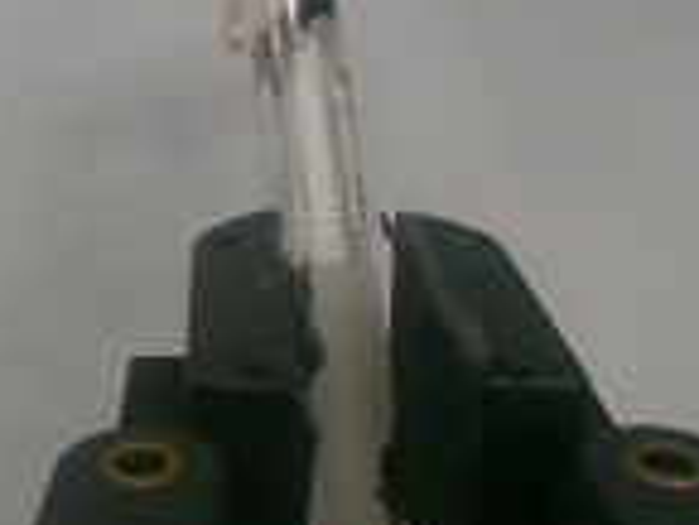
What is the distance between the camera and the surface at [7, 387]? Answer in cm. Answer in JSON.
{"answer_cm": 14.6}
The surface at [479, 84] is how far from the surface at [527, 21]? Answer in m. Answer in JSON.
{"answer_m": 0.025}
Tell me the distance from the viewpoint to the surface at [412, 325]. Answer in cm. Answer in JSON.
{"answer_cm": 9.0}
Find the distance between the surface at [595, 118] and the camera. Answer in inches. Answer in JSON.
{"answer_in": 8.5}
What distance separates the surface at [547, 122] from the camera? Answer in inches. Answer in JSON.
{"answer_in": 8.3}
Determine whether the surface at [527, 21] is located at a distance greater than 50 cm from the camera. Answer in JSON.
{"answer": false}
